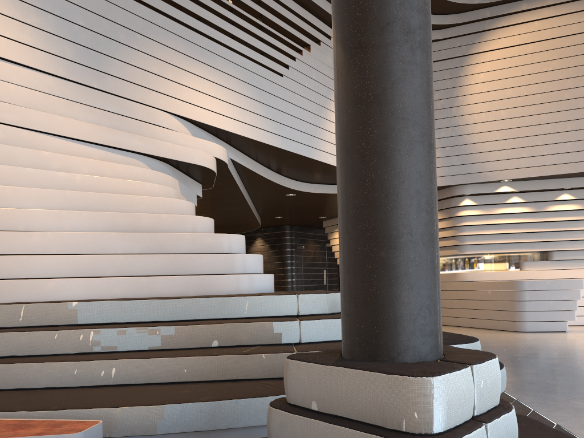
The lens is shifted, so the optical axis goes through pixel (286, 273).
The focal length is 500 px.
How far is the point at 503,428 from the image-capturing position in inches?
66.3

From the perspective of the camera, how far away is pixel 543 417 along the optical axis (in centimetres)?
354

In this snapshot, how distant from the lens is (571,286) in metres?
8.65

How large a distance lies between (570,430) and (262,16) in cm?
623

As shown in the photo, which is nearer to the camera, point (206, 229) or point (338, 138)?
point (338, 138)

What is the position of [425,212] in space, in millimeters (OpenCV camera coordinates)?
(494, -216, 1780)

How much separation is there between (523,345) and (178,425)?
5911mm

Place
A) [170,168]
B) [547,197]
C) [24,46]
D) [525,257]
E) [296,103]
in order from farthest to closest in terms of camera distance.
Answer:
[525,257]
[547,197]
[296,103]
[170,168]
[24,46]

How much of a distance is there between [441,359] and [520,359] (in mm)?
4824

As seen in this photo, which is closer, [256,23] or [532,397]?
[532,397]

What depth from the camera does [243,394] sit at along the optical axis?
9.37 ft

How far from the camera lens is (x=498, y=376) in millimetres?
1769

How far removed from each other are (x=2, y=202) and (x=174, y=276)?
1401 mm

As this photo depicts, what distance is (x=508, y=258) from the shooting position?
1010cm

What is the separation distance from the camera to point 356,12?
1801mm

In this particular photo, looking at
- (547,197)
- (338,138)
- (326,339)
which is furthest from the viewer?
(547,197)

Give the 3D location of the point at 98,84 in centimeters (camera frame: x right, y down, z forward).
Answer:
(-178, -180, 477)

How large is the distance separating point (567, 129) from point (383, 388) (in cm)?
875

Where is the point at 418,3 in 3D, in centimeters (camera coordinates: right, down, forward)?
(47, -96, 179)

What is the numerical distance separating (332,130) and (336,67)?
6523mm

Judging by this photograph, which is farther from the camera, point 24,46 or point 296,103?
point 296,103

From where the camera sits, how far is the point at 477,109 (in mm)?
9106

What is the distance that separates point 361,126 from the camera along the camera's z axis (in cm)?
179
